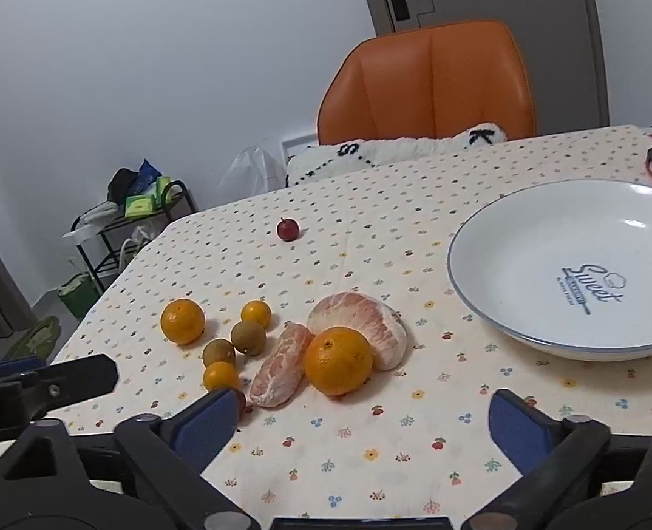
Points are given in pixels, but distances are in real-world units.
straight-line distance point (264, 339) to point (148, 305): 0.198 meters
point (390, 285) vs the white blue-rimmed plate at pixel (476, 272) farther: point (390, 285)
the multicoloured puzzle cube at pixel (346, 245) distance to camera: no multicoloured puzzle cube visible
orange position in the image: (338, 360)
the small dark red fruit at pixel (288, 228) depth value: 0.483 meters
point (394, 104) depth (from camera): 0.891 meters
